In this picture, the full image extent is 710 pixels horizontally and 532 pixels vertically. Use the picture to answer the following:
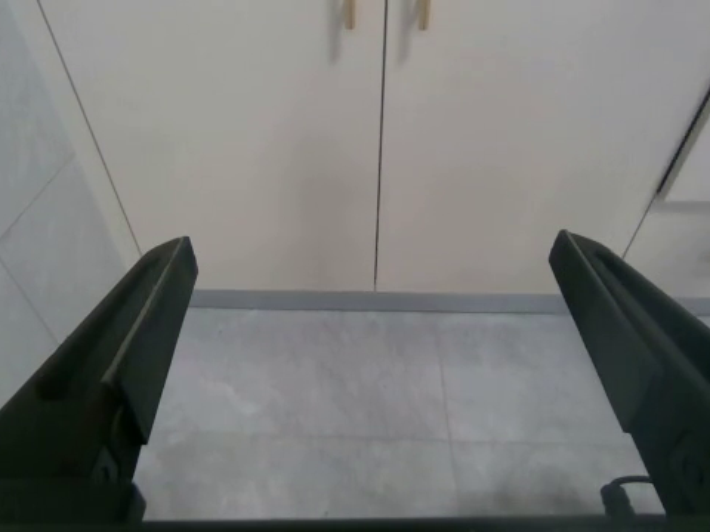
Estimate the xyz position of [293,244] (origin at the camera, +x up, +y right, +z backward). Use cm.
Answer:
(3.5, -10.1, -78.4)

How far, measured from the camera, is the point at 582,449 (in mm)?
792

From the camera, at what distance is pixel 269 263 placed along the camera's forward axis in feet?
2.667

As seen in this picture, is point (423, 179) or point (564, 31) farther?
point (423, 179)

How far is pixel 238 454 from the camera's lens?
2.512ft

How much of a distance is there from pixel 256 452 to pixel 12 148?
0.545m

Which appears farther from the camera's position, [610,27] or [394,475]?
[394,475]

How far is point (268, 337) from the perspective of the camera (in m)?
0.919

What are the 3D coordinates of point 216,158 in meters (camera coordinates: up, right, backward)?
(0.149, -0.193, -0.668)

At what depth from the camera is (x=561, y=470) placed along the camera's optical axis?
0.767m

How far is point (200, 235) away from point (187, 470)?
0.371m

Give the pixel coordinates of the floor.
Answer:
[358, 399]

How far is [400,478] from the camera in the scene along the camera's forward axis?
0.750 meters

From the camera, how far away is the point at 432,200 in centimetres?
72.5

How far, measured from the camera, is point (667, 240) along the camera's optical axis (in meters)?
0.776

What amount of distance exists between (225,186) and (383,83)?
0.883 feet

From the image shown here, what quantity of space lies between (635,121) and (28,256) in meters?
0.775
